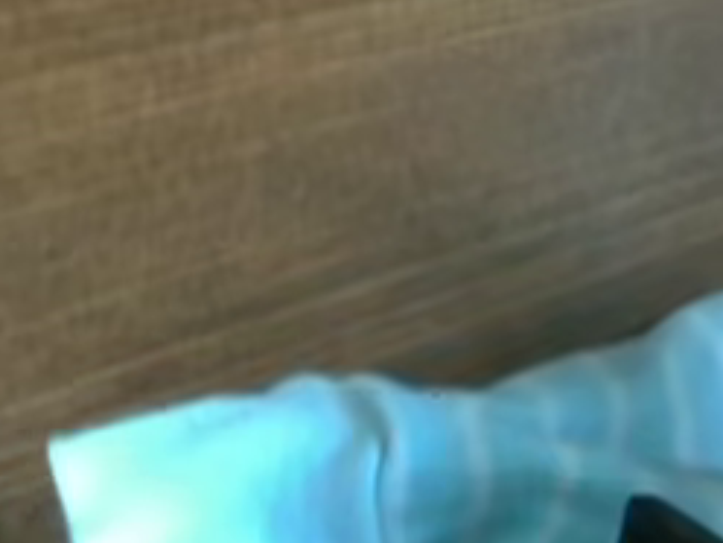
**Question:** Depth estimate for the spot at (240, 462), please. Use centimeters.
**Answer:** 11.1 centimeters.

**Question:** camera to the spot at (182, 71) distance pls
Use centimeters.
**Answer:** 13.0 centimeters.

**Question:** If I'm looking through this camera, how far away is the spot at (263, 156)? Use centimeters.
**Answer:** 13.1 centimeters.

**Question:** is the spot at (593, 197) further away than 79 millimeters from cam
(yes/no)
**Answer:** Yes.

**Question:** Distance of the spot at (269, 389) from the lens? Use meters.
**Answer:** 0.120 meters.

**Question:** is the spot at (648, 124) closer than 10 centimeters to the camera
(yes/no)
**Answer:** No.

